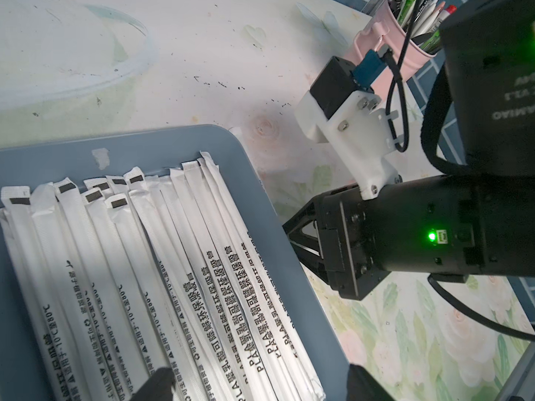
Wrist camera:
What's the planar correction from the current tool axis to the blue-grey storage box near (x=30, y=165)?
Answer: It's 5.6 inches left and 2.0 inches up in the gripper's frame.
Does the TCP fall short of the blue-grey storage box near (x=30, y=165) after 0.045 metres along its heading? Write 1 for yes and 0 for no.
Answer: 1
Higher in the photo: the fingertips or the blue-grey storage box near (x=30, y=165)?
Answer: In the photo, the blue-grey storage box near (x=30, y=165) appears higher than the fingertips.
